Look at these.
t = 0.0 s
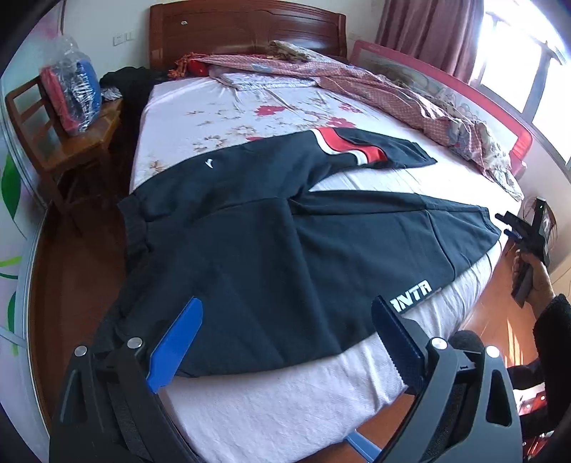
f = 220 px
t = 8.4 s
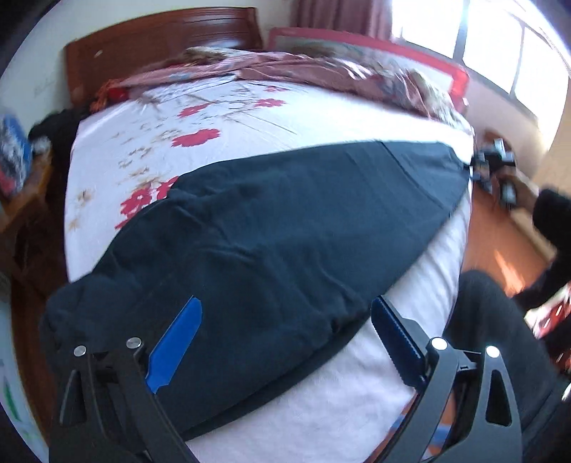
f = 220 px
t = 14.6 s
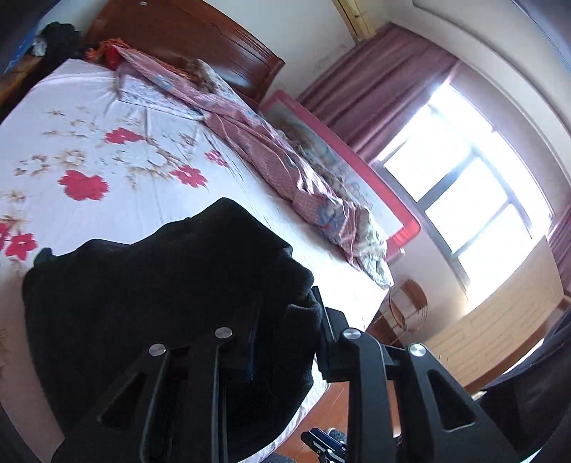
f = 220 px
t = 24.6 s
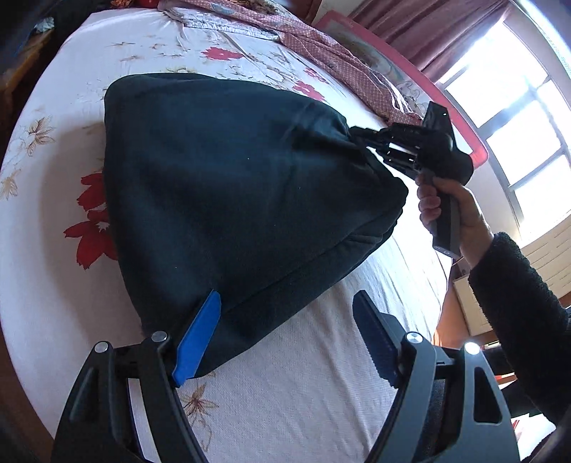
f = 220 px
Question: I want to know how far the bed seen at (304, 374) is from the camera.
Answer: 15.5 cm

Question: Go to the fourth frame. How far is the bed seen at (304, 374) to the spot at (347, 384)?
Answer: 5.5 cm

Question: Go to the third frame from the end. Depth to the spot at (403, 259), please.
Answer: 21.6 cm

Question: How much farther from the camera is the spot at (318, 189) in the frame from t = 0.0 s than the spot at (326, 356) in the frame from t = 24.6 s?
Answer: 20.5 cm

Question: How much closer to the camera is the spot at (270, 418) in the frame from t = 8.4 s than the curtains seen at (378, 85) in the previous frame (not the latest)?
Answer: 161.0 cm

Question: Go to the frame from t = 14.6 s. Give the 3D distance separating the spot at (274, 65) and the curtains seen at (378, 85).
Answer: 108.5 cm

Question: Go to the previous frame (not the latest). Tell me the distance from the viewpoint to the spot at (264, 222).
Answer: 62.1 cm

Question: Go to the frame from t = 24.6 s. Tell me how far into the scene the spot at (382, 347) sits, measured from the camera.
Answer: 7.3 cm

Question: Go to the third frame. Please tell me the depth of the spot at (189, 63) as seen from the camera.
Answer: 100.5 cm

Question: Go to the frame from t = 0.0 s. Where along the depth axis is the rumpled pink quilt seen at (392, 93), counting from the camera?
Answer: 78.0 cm

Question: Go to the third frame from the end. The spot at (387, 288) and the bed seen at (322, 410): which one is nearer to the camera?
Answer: the bed seen at (322, 410)

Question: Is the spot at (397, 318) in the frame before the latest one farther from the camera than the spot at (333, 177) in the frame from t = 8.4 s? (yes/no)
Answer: yes

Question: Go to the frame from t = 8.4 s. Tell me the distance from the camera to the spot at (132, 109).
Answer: 58.0 cm

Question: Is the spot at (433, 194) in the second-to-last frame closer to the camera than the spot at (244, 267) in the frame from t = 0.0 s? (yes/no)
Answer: no

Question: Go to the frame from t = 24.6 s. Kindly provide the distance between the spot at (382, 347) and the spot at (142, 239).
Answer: 11.9 cm

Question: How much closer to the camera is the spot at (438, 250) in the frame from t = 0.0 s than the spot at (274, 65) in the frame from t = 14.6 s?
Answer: 129.9 cm

